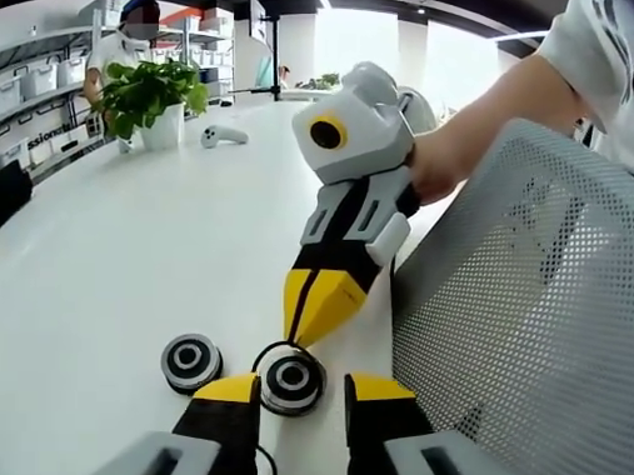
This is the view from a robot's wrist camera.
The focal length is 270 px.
what is distance of the wheel at pixel <294, 380> to the camera
Answer in cm.
14.1 centimeters or so.
Need the farther of the surface at <220, 181> and the surface at <375, 285> from the camera.
The surface at <220, 181> is deeper.
how far away is the surface at <216, 41> from the camera in this shot
Answer in cm.
Roughly 317.0 centimeters.
I want the one farther from the camera, the surface at <306, 168> or the surface at <417, 79>.
That would be the surface at <417, 79>.
How much is the distance from the surface at <472, 258> to the wheel at pixel <294, 380>, in cm?
Best guess: 15.8 centimeters.
Farther one, the surface at <323, 335> or the surface at <472, 258>?
Farther: the surface at <472, 258>
